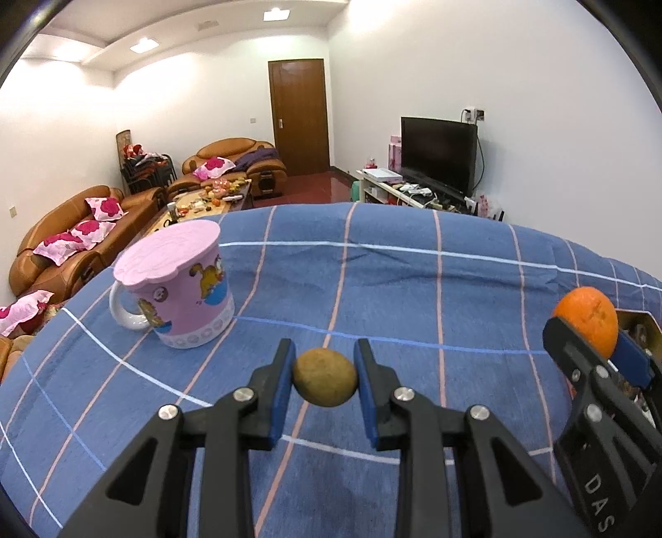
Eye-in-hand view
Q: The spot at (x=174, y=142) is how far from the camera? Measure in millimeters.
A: 3043 mm
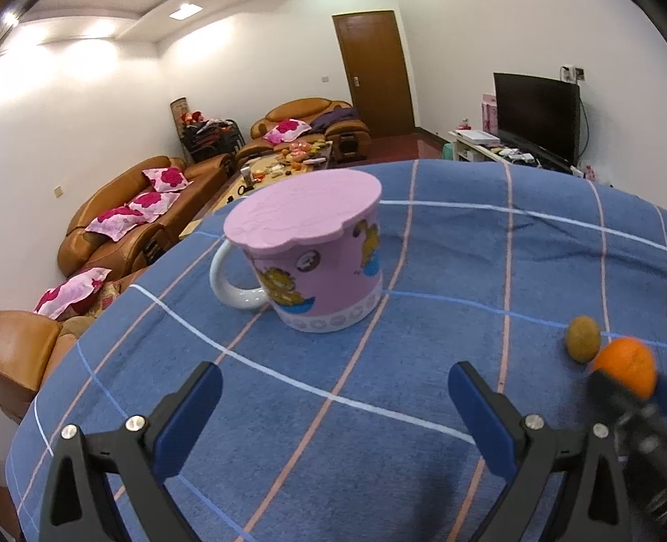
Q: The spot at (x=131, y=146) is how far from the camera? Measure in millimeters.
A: 2589 mm
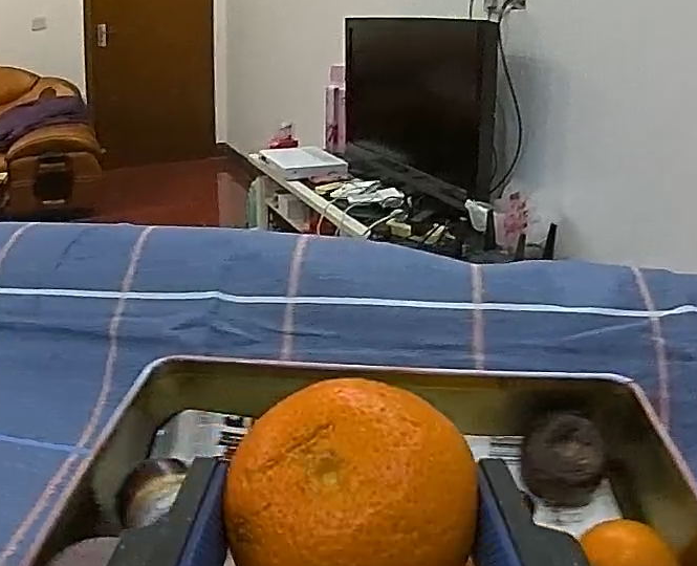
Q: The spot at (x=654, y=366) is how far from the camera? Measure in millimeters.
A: 280 mm
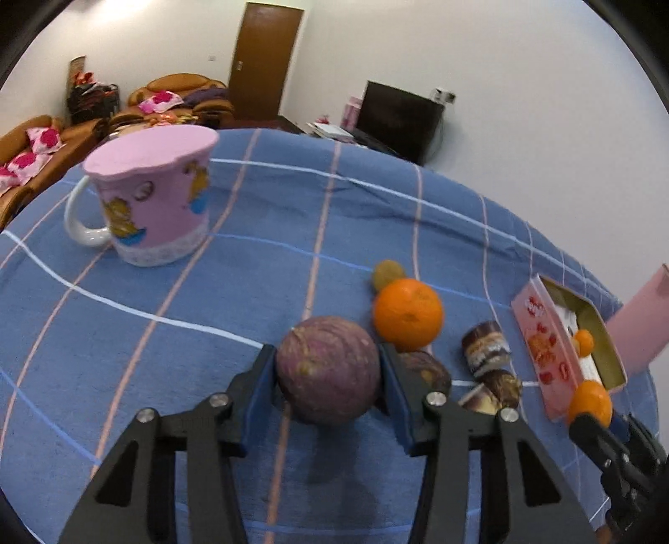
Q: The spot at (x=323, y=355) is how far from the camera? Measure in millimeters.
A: 92 mm
